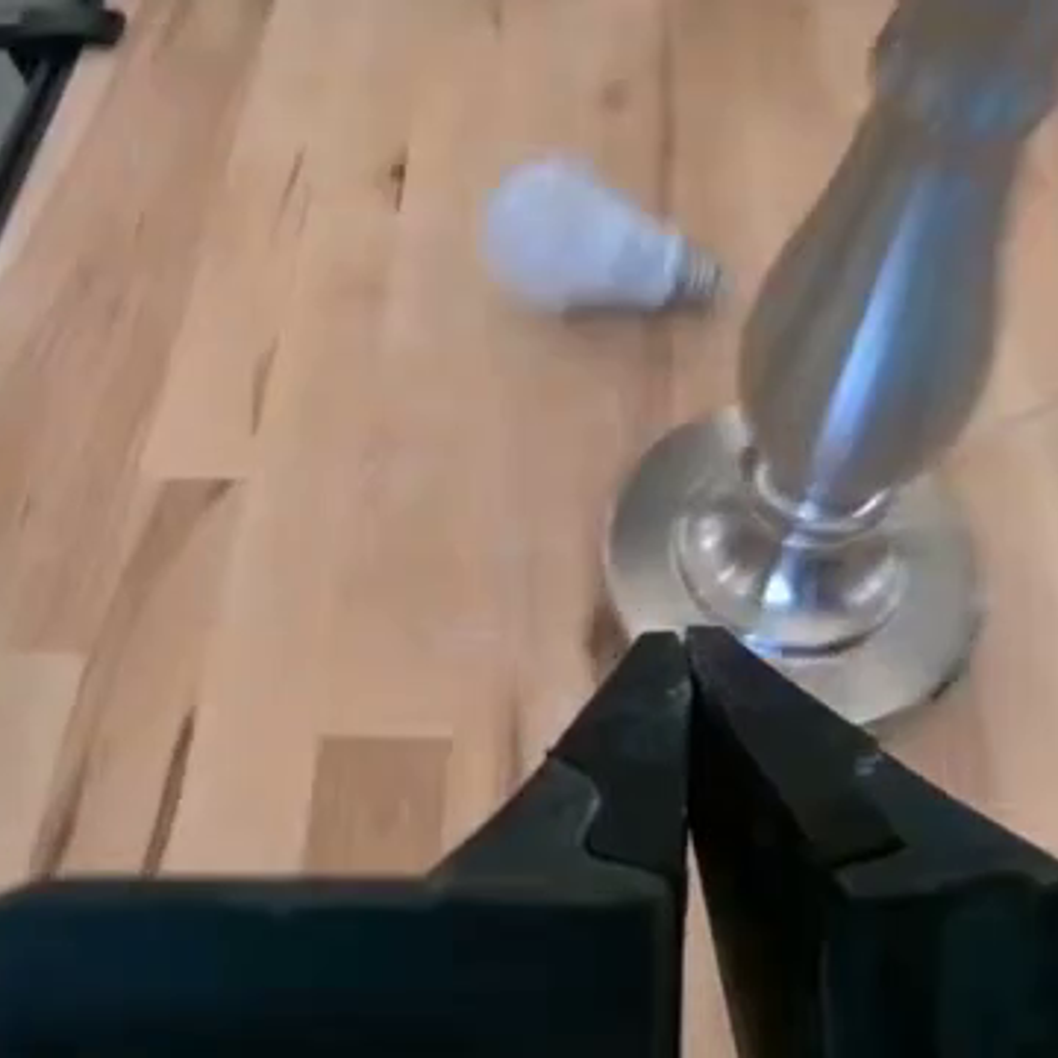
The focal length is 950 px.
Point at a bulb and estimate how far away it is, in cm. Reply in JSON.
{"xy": [577, 251], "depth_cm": 40.0}
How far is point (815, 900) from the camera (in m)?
0.060
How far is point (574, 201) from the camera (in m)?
0.400
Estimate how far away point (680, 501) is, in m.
0.323
